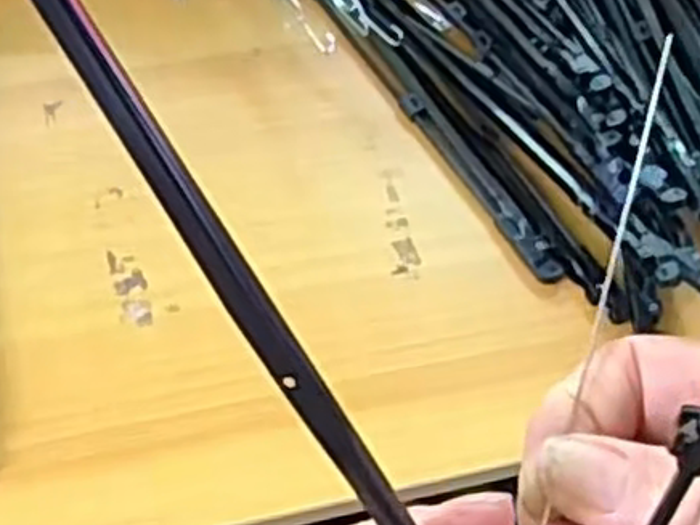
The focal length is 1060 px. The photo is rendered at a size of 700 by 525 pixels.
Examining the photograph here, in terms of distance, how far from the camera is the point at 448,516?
0.183 m

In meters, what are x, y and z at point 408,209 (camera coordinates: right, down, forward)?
(0.020, -0.019, 0.367)

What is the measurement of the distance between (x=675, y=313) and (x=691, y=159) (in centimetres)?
5.4

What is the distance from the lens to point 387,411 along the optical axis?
32.3 centimetres

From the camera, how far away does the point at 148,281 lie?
0.348 metres

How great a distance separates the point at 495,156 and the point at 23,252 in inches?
6.48

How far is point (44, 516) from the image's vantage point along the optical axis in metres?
0.305

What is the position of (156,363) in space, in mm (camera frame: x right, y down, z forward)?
(-60, 31, 332)

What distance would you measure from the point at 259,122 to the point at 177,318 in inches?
3.32

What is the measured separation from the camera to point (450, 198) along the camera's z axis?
0.369m

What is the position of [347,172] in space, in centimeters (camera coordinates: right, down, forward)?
(-0.1, -3.2, 37.4)

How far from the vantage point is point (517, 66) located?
14.96 inches

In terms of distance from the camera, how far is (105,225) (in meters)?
0.358

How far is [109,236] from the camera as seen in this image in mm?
356

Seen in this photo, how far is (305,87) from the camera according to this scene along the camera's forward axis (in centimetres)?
39.6

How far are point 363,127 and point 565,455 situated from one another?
0.207 m

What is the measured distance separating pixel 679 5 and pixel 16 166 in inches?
9.98

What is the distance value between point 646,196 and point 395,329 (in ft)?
0.304
